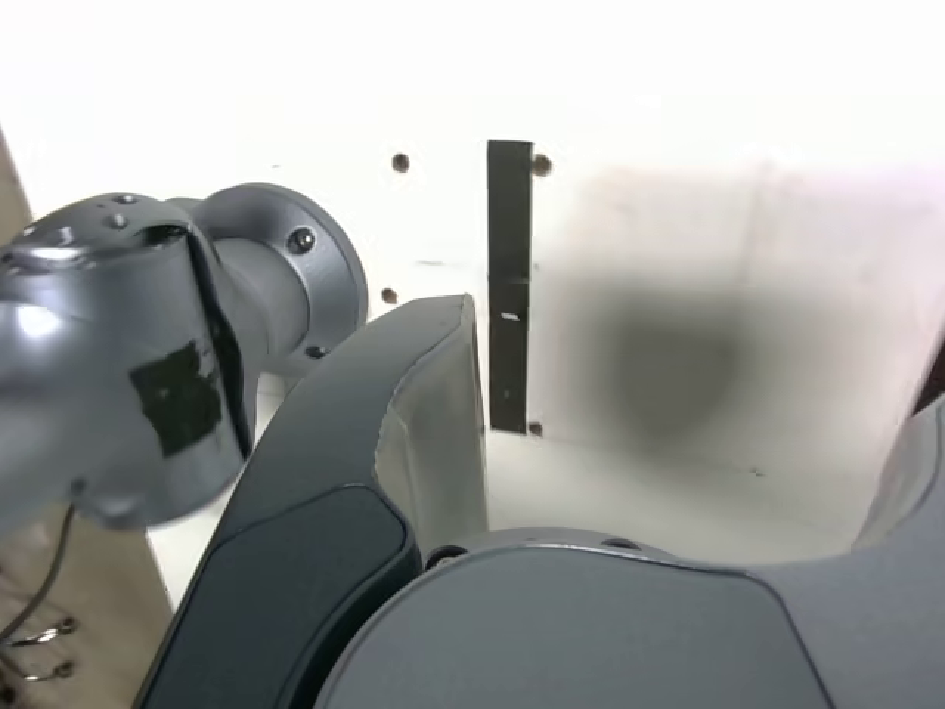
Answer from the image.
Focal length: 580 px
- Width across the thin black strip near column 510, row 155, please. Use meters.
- Around 0.019 m across.
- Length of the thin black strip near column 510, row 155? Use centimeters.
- That's around 14.7 cm.
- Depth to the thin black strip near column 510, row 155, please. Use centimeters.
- Estimated at 24.7 cm.
